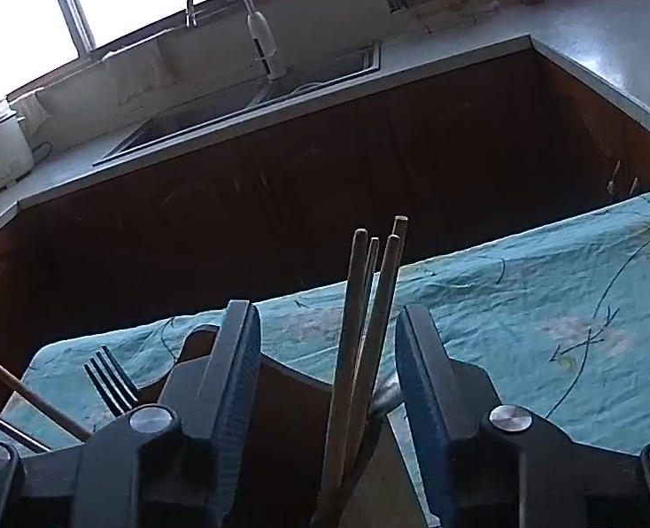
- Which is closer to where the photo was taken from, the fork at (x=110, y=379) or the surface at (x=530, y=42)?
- the fork at (x=110, y=379)
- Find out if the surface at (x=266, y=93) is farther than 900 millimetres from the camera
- yes
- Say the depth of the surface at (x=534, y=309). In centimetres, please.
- 44.0 centimetres
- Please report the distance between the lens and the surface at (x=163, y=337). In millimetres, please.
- 594 millimetres
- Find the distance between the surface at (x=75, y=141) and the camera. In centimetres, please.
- 184.4 centimetres
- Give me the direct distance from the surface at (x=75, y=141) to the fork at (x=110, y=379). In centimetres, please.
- 183.4 centimetres
